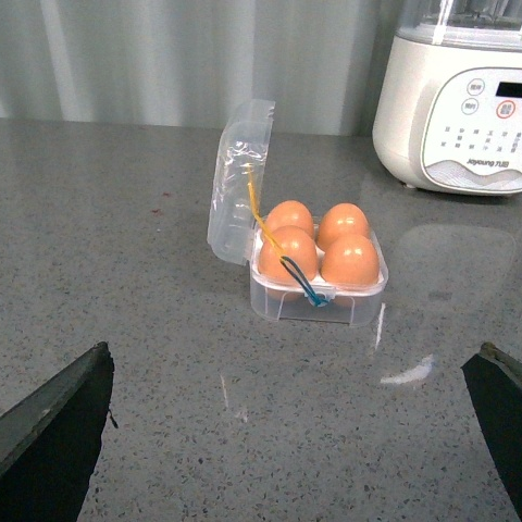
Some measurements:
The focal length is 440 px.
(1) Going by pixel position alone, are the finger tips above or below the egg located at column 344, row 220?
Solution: Below.
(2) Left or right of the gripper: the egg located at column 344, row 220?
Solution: Right.
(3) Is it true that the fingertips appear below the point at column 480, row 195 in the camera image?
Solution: Yes.
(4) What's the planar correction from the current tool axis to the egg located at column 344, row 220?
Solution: 62 millimetres right, 65 millimetres down.
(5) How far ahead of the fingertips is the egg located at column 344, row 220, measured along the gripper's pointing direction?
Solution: About 226 millimetres.
